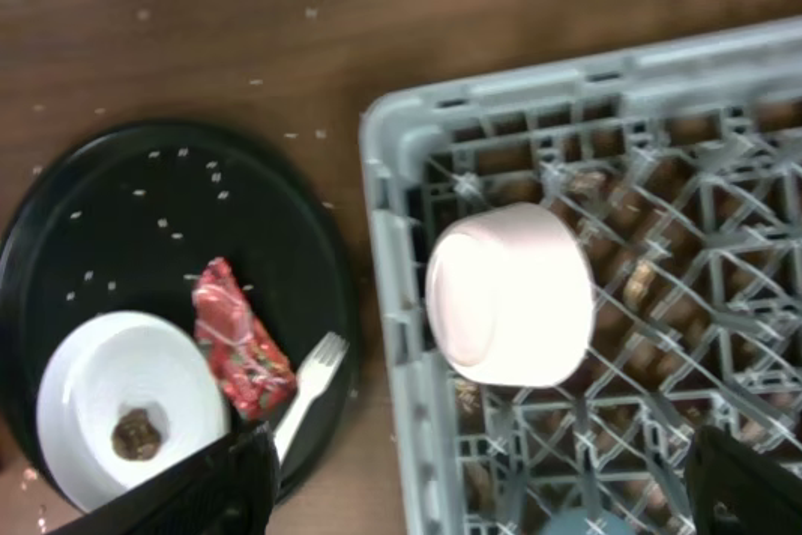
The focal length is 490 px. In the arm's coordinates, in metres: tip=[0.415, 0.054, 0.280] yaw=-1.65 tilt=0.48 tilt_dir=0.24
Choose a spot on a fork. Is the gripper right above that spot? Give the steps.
Fork: at (323, 359)
Going straight down, the gripper lands at: (528, 341)
Offset right in the picture ≈ -0.174 m
Offset up in the picture ≈ -0.032 m
Picture right, in the arm's axes = (cos(yaw), sin(yaw)) = (cos(-1.65), sin(-1.65)) = (-0.079, -0.997)
Picture up, in the arm's axes = (-sin(yaw), cos(yaw)) = (0.997, -0.079)
Move = offset right · picture right + offset up · picture up = -0.174 · (-0.079, -0.997) + (-0.032) · (0.997, -0.079) = (-0.018, 0.176) m
New position = tip + move = (0.415, 0.054) + (-0.018, 0.176) = (0.397, 0.230) m
Length of the move = √((-0.018)² + 0.176²) = 0.177 m
Lined up (within 0.02 m)? 0.177 ≥ 0.02, so no
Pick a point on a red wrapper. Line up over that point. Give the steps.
Red wrapper: at (247, 361)
Going straight down, the gripper lands at: (528, 341)
Offset right in the picture ≈ -0.240 m
Offset up in the picture ≈ -0.034 m
Picture right, in the arm's axes = (cos(yaw), sin(yaw)) = (cos(-1.65), sin(-1.65)) = (-0.079, -0.997)
Picture up, in the arm's axes = (-sin(yaw), cos(yaw)) = (0.997, -0.079)
Move = offset right · picture right + offset up · picture up = -0.240 · (-0.079, -0.997) + (-0.034) · (0.997, -0.079) = (-0.015, 0.242) m
New position = tip + move = (0.415, 0.054) + (-0.015, 0.242) = (0.400, 0.296) m
Length of the move = √((-0.015)² + 0.242²) = 0.242 m
Lined up already (within 0.02 m)? 0.242 ≥ 0.02, so no
